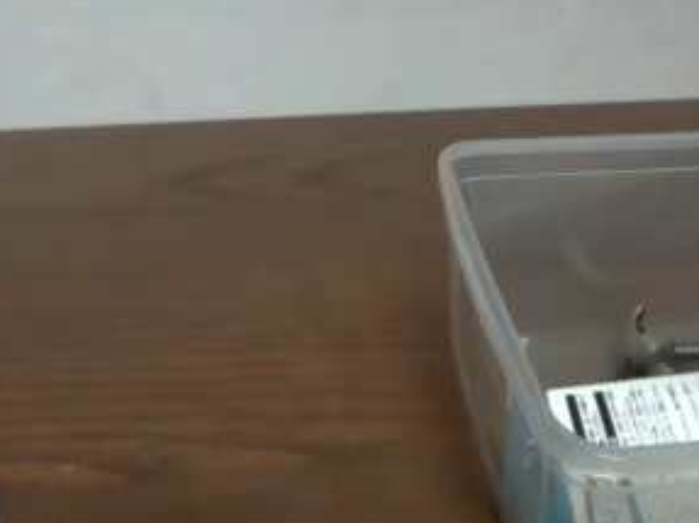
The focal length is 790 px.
### From this vantage point, how far off is the spot at pixel (x=322, y=205)? Roughly is fine. Tell me briefly.
0.49 m from the camera.

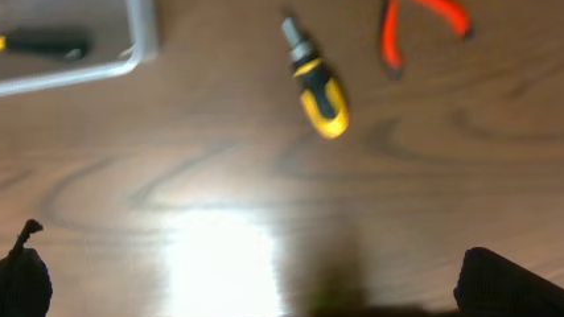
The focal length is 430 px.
### From this vantage point, how far off is the spot at pixel (x=399, y=283)? Roughly is fine. Tell me briefly.
0.44 m from the camera.

